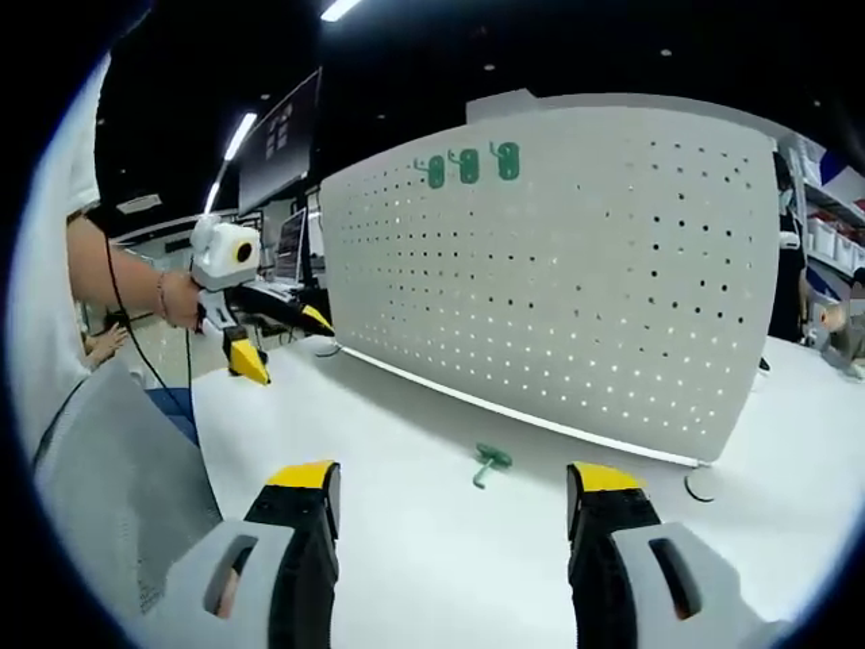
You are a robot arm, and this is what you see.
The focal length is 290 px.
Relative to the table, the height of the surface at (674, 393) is 8.8 cm.
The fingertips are 13.5 cm off the table.
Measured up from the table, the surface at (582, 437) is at 0.0 cm.
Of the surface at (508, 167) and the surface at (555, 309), the surface at (555, 309) is lower.
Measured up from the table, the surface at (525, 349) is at 10.0 cm.
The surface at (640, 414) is 5.5 cm above the table.
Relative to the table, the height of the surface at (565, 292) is 17.4 cm.
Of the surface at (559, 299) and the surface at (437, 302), the surface at (437, 302) is lower.
